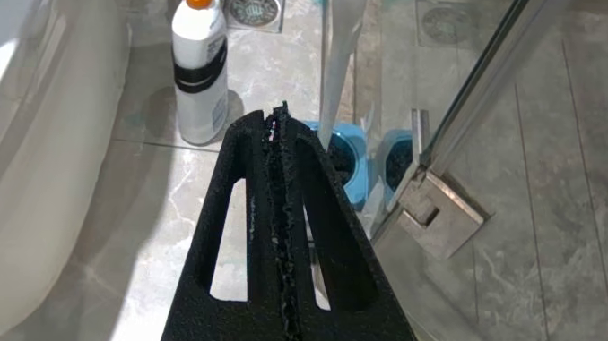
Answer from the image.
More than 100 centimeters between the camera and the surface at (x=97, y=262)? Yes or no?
no
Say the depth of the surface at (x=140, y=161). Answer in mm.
Roughly 792 millimeters.
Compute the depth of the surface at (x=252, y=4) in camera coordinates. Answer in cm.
Its depth is about 96.3 centimeters.
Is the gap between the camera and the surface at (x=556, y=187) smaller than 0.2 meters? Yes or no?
no
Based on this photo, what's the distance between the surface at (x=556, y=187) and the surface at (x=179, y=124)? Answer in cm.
roughly 54.7 centimeters
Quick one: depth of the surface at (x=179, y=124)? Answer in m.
The surface at (x=179, y=124) sits about 0.803 meters away.
